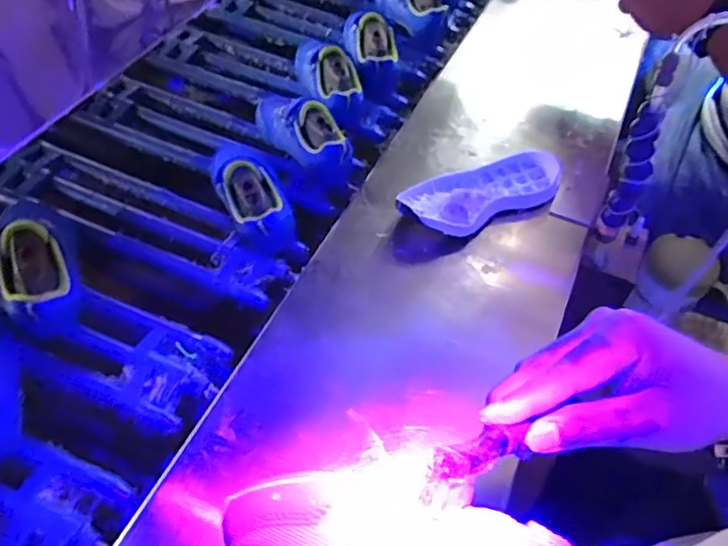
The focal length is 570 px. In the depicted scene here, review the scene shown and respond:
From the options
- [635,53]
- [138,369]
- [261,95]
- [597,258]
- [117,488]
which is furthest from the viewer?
[635,53]

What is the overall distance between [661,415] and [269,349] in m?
0.32

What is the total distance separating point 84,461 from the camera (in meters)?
0.47

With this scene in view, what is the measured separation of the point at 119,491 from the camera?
45.8 centimetres

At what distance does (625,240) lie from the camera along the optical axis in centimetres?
65.1

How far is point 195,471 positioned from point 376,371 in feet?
0.55

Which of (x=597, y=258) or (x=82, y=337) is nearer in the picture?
(x=82, y=337)

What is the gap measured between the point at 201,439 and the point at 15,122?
105.9 centimetres

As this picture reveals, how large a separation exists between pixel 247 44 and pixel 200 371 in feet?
1.70

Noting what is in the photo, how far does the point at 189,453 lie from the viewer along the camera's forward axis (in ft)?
1.43

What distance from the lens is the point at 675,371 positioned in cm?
27.5

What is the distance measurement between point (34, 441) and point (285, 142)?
378mm

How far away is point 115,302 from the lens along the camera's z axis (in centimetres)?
56.7

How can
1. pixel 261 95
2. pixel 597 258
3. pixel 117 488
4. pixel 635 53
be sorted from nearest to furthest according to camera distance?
1. pixel 117 488
2. pixel 597 258
3. pixel 261 95
4. pixel 635 53

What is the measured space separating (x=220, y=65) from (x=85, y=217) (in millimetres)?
295

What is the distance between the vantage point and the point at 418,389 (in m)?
0.51

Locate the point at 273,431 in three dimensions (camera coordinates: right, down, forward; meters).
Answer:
(-0.073, 0.129, 0.465)

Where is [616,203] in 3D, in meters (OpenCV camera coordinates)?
(0.248, -0.068, 0.542)

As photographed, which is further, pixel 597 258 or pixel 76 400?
pixel 597 258

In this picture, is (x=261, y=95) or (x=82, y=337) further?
(x=261, y=95)

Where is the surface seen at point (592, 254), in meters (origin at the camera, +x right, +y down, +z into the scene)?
(0.255, -0.020, 0.617)

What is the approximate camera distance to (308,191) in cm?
66.0

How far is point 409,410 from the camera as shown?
1.637 ft
